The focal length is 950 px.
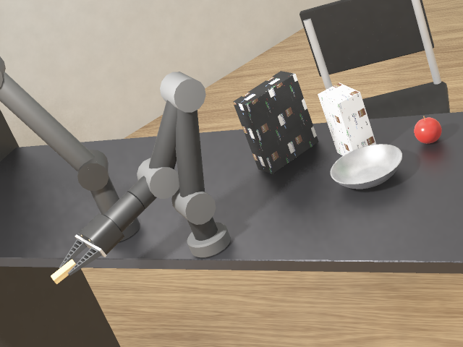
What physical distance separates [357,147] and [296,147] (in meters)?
0.19

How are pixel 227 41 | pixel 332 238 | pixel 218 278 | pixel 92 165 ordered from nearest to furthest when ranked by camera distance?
pixel 332 238
pixel 92 165
pixel 218 278
pixel 227 41

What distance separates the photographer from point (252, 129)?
2275mm

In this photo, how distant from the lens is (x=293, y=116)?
91.33 inches

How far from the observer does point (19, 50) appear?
4.76 metres

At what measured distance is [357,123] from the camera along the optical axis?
2.18 metres

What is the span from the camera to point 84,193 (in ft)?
8.51

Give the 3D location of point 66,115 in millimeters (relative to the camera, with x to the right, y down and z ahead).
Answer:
(-862, -304, 4973)

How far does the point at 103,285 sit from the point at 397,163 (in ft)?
6.79

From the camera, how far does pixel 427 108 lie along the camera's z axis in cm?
327.3

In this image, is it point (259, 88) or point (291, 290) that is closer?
point (259, 88)

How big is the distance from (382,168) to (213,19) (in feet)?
10.95

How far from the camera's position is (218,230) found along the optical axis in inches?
82.75

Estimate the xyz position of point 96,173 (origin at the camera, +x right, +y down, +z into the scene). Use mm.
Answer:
(-312, 1, 2206)

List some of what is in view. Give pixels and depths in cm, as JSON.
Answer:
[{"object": "bowl", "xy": [367, 166], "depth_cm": 218.3}]

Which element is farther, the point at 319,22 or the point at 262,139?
the point at 319,22

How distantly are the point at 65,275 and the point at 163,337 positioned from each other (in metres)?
1.53

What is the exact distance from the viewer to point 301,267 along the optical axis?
1966 mm
